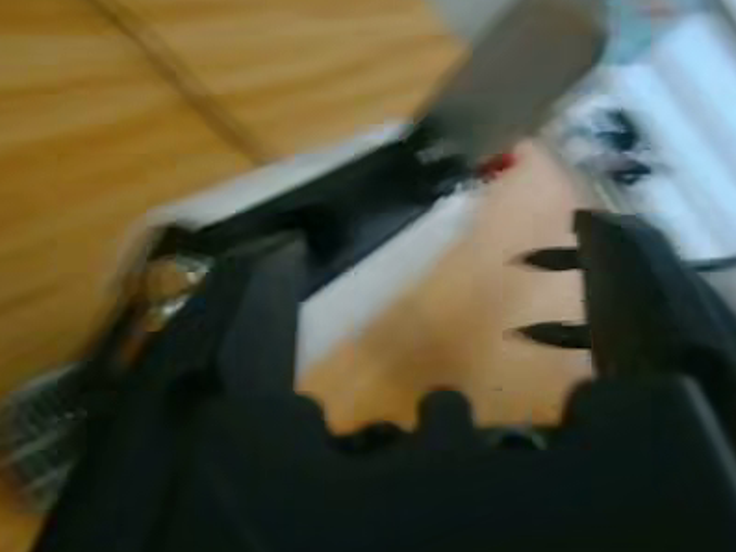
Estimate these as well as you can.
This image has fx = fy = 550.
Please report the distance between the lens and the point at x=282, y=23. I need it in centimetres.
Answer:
70.0 cm
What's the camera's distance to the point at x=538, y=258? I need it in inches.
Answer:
22.1 in
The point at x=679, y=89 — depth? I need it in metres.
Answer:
2.480 m
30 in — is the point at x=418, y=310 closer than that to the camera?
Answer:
yes
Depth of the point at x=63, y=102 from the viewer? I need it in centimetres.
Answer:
47.2 cm
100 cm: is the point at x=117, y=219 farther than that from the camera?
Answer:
no
